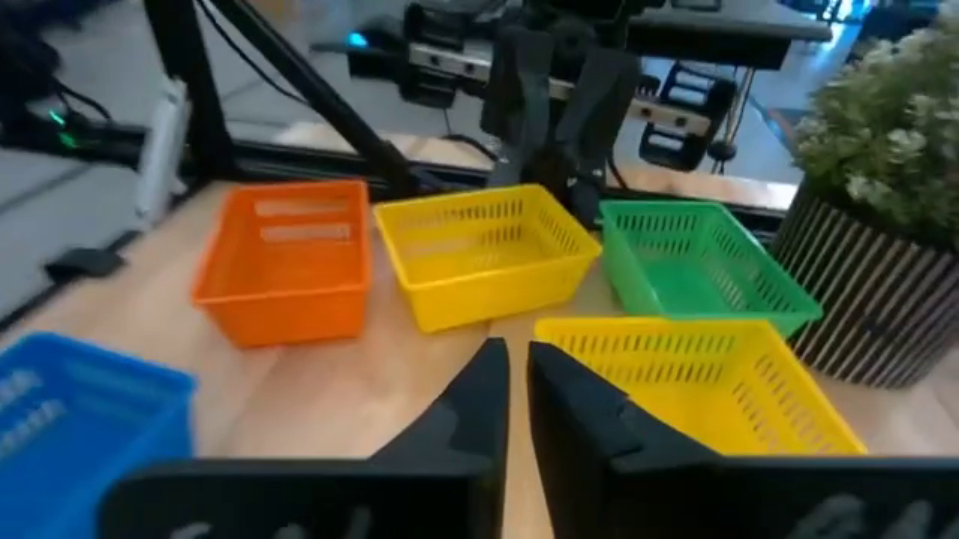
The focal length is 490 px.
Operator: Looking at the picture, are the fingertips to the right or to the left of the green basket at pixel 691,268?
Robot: left
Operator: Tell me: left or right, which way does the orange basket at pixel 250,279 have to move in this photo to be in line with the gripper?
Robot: right
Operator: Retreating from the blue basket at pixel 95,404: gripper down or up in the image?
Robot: up
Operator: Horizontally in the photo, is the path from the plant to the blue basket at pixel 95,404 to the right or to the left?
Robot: left
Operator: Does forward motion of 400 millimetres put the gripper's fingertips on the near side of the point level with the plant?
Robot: no
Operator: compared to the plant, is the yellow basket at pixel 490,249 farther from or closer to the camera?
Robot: farther
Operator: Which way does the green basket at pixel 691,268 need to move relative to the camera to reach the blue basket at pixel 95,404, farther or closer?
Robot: closer
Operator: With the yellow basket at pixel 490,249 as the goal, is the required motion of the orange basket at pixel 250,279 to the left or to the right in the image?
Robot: right
